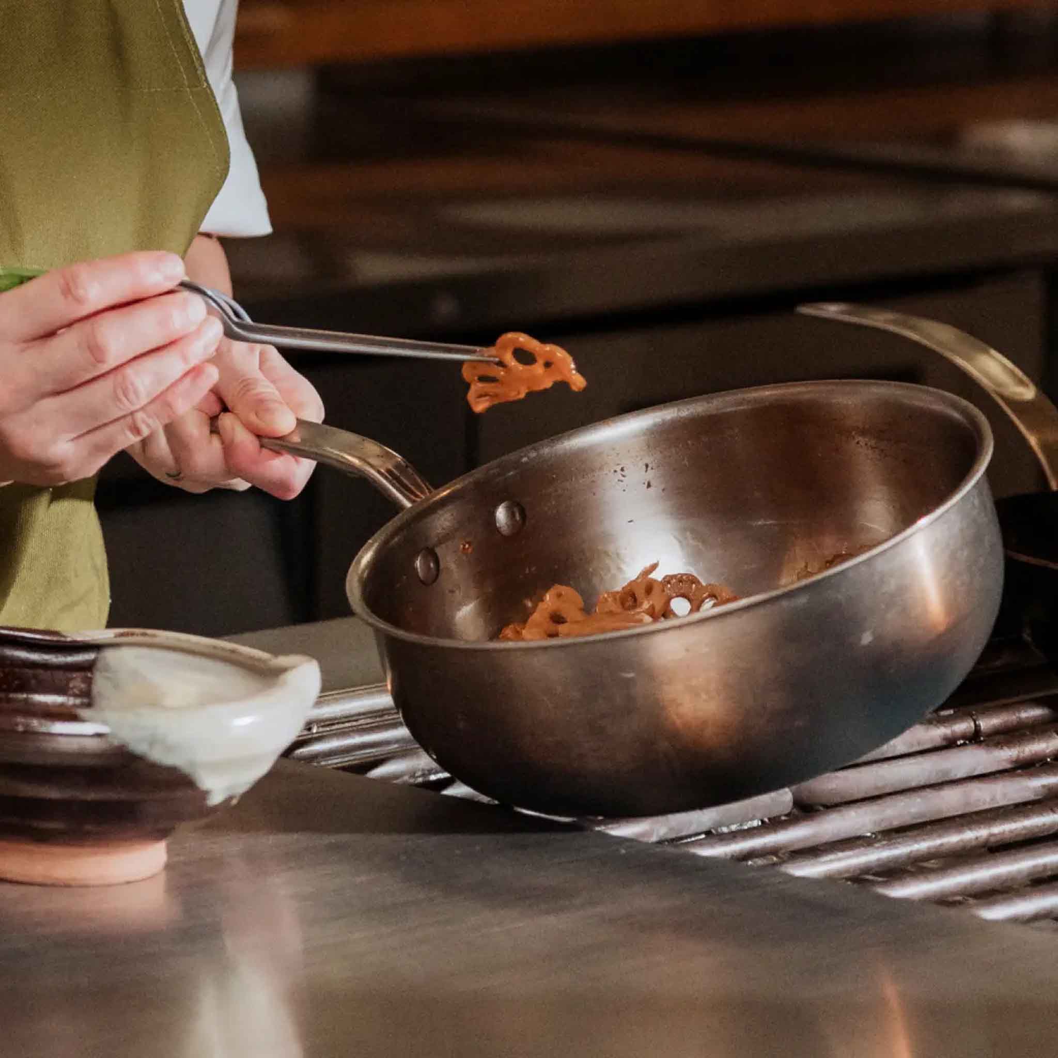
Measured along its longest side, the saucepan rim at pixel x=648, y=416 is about 240 mm.
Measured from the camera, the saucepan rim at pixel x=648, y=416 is 1034 mm away.
